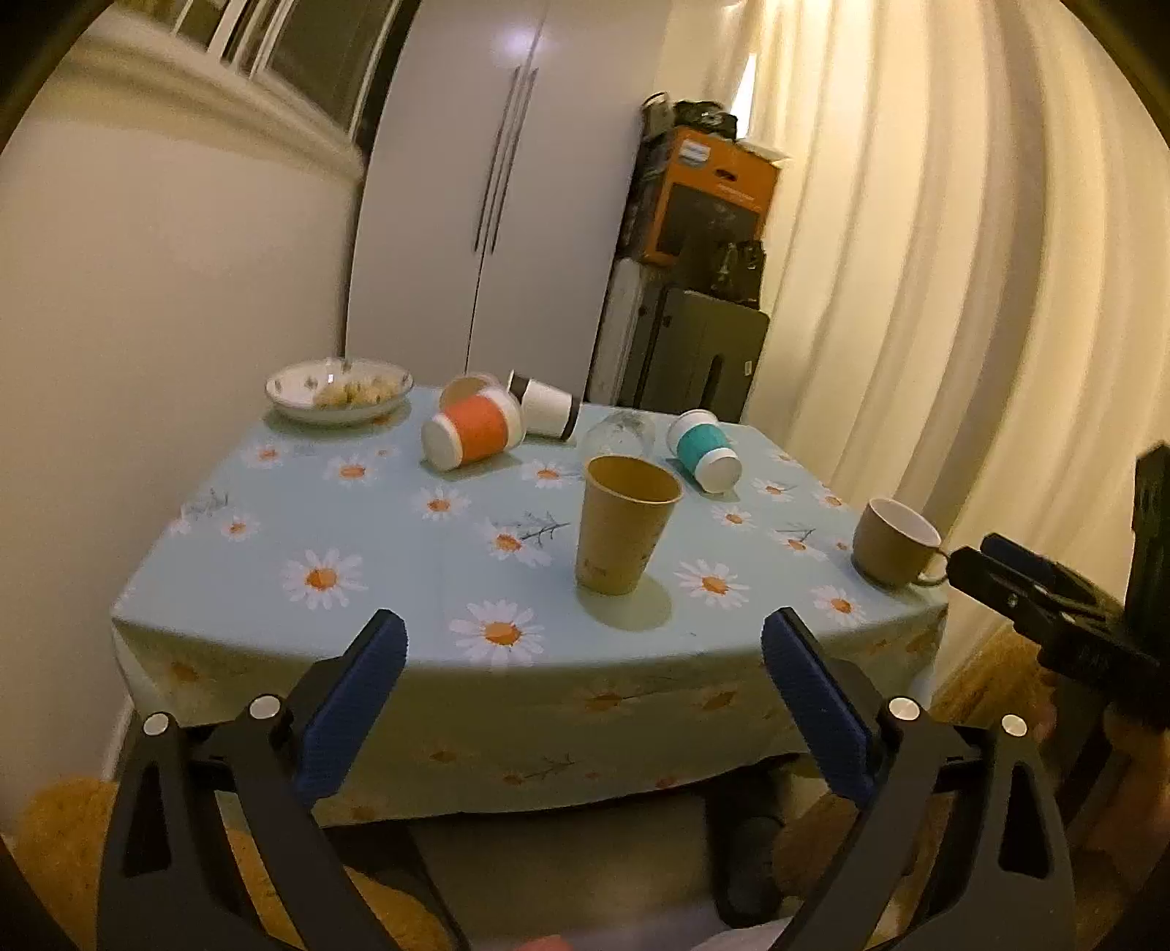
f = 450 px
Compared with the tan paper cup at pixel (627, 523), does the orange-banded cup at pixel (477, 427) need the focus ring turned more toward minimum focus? no
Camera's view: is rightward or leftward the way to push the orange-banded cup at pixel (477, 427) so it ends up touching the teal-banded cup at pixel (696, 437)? rightward
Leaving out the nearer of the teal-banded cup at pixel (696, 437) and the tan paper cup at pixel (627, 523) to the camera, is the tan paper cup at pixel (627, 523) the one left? no
